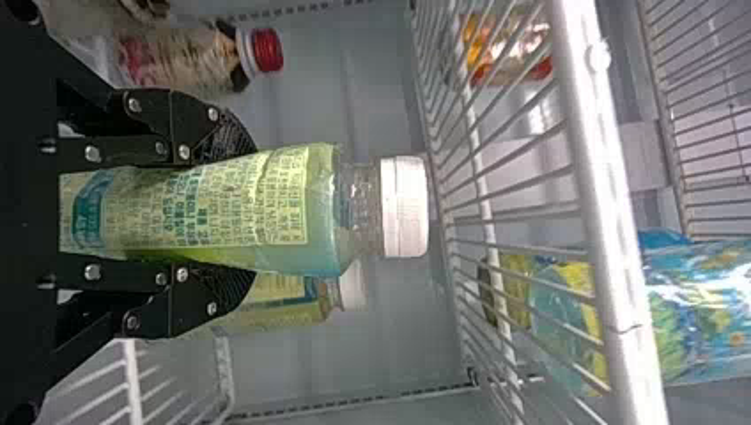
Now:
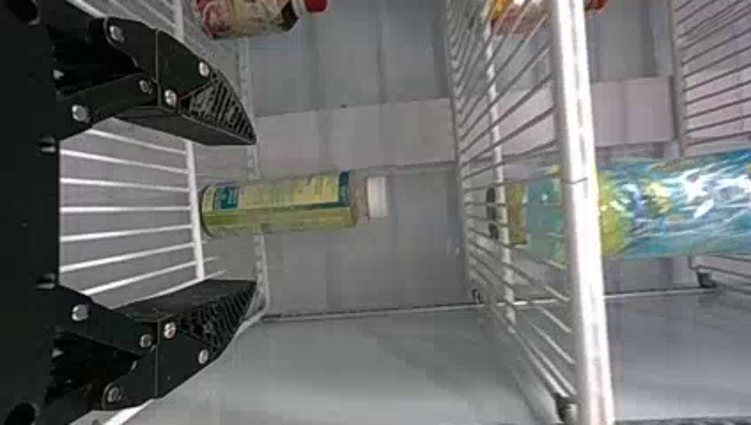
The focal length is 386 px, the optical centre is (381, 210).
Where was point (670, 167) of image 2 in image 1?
[715, 263]
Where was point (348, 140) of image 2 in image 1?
hidden
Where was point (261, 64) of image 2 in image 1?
hidden
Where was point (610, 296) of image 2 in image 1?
hidden
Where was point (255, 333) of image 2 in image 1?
out of view
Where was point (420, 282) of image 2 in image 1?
[408, 360]
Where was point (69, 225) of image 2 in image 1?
out of view
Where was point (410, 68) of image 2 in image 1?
[381, 122]
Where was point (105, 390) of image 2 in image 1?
on the gripper
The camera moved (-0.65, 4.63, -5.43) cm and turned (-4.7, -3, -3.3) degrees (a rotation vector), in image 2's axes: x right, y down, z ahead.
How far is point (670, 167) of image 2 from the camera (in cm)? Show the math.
Match in image 1: (715, 263)
Lens distortion: small
Corrected for the turn = (715, 263) rotated by (4.7, 3, 3.3) degrees = (745, 253)
Parallax in y = 253 - 167 = 86 px
Pixels from centre = 253 - 210 = 43 px
Depth = (focal length * move down - pixels from centre * move ahead) / parallax = (386 * 4.63 - 43 * (-5.43)) / 86 = (1787.18 - (-233.49)) / 86 = 2020.67 / 86 = 23.5 cm
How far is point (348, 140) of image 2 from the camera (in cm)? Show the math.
Match in image 1: hidden, so can't triangulate
Depth by eye: about 51.8 cm
